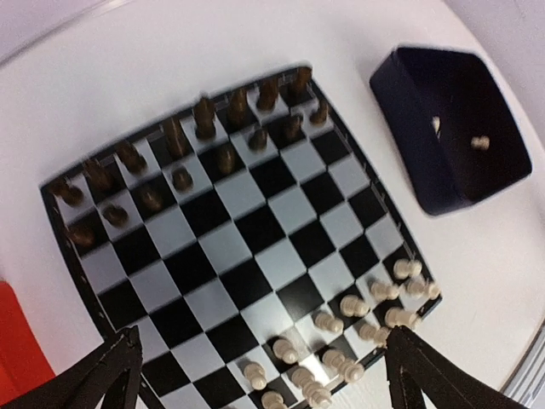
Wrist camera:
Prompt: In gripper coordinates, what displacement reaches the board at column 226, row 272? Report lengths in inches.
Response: In the gripper's frame, the offset from the fingertips to the board at column 226, row 272 is 1.2 in left, 2.1 in down and 4.3 in forward.

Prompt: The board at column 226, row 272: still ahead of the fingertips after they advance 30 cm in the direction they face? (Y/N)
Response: N

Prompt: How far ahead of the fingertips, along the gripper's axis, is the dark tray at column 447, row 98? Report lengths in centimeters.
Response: I'd say 29.3 cm.

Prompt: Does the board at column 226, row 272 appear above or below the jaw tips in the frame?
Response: The board at column 226, row 272 appears above the jaw tips in the frame.

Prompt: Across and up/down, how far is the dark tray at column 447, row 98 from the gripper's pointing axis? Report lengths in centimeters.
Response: To center the dark tray at column 447, row 98 on the tool axis, the gripper moves 25.0 cm right and 7.4 cm up.

